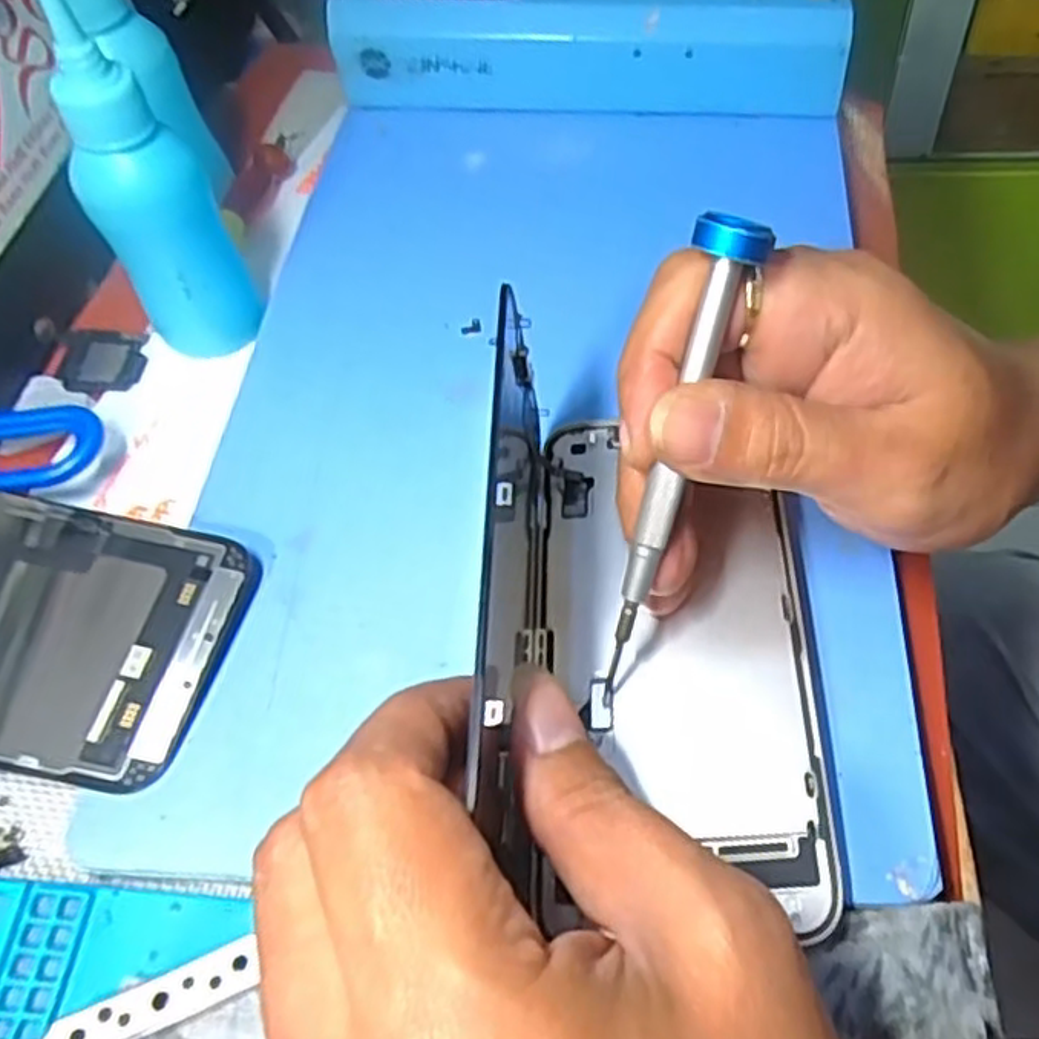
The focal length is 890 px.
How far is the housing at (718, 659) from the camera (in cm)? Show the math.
Endpoints: (558, 433), (825, 940)
Actual span ≈ 15.3 cm
Apparent span = sqrt((825 - 558)^2 + (940 - 433)^2) = 573 px
Depth = focal length * actual span / apparent span = 890 * 15.3 / 573 = 23.8 cm
